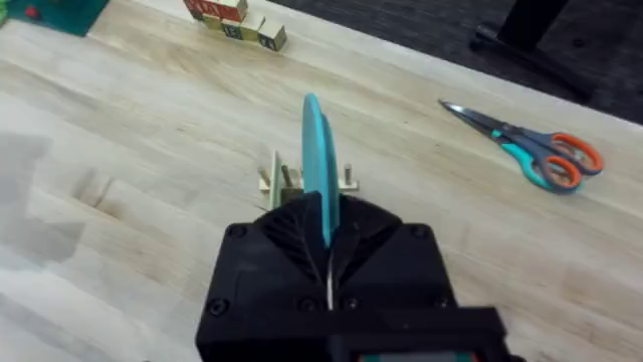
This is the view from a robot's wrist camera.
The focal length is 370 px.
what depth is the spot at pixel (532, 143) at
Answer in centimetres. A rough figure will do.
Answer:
Measured from the camera, the spot at pixel (532, 143) is 48 cm away.
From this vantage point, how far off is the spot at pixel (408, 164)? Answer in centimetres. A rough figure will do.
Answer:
The image puts the spot at pixel (408, 164) at a depth of 50 cm.
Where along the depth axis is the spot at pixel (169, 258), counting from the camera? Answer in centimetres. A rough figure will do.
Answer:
The image puts the spot at pixel (169, 258) at a depth of 46 cm.
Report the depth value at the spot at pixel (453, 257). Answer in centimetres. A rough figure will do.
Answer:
The range from the camera to the spot at pixel (453, 257) is 45 cm.
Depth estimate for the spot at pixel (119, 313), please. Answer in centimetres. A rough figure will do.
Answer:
The camera is separated from the spot at pixel (119, 313) by 44 cm.
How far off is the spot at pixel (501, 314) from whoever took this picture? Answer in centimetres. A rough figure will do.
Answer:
The camera is separated from the spot at pixel (501, 314) by 43 cm.
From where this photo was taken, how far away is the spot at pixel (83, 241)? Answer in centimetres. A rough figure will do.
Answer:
The image puts the spot at pixel (83, 241) at a depth of 47 cm.
